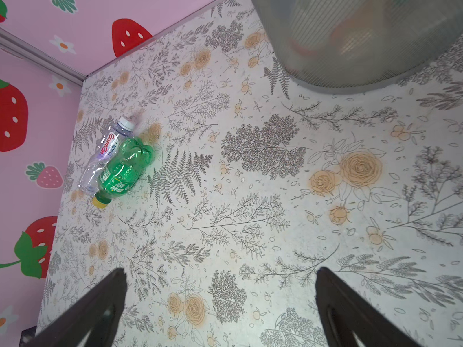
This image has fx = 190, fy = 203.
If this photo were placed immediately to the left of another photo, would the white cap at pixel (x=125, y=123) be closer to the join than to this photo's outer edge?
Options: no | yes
no

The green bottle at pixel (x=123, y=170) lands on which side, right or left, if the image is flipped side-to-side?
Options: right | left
right

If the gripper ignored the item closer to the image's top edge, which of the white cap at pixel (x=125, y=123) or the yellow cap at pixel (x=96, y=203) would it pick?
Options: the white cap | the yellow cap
the yellow cap

